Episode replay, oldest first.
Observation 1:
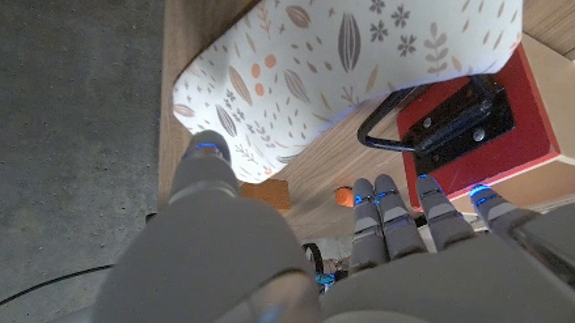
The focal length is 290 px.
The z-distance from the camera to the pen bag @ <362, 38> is 12 centimetres.
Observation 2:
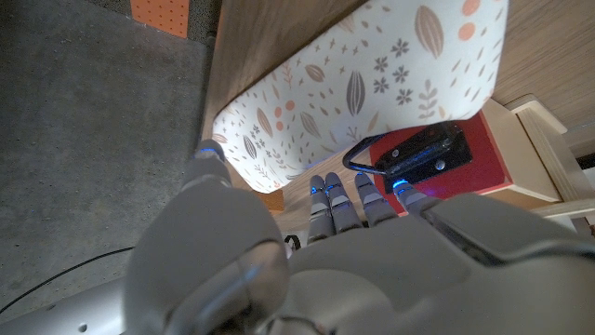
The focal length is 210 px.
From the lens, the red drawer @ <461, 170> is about 17 centimetres away.
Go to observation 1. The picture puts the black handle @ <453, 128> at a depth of 19 centimetres.
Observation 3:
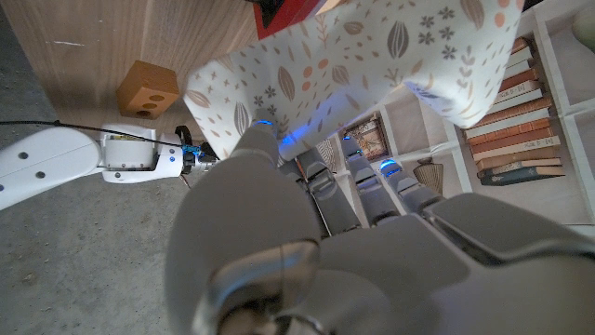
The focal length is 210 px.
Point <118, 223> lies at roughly 65 centimetres from the camera.
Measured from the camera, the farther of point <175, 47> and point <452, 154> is point <452, 154>.
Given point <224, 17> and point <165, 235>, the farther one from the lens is point <165, 235>.
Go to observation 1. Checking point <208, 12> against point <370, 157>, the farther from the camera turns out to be point <370, 157>.
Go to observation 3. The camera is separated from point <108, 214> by 64 centimetres.
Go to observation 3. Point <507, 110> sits 42 centimetres from the camera.
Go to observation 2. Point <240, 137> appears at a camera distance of 17 centimetres.
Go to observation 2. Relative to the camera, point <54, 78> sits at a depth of 67 centimetres.
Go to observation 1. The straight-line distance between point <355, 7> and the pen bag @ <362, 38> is 1 centimetre.
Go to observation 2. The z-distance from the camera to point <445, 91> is 10 centimetres.
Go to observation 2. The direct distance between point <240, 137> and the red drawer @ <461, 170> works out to 18 centimetres.
